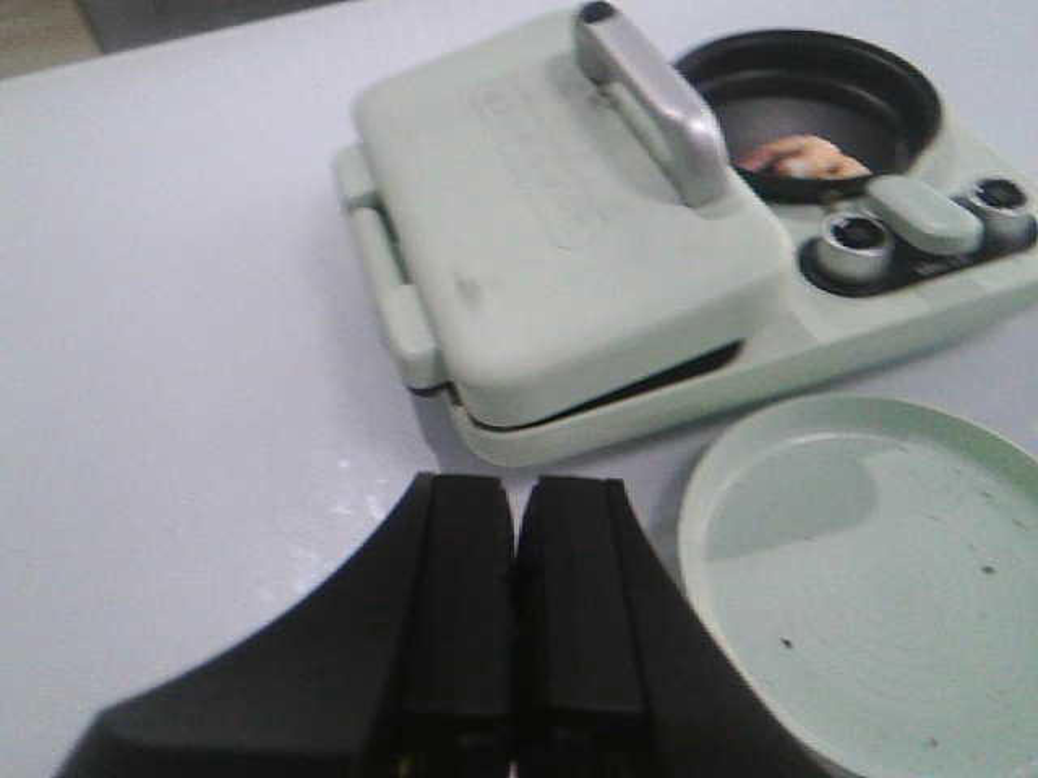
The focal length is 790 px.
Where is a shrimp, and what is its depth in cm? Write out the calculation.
Location: (798, 154)
Edge pixels: (747, 153), (855, 158)
Span in the image = √((855 - 747)² + (158 - 153)²) = 108 px
Physical span ≈ 6.2 cm
Distance from the camera = focal length × physical span / span in the image = 790 × 6.2 / 108 = 45.4 cm
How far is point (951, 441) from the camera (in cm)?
39.5
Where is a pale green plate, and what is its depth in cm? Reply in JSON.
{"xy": [860, 534], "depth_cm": 37.2}
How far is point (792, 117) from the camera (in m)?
0.526
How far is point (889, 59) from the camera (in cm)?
51.6
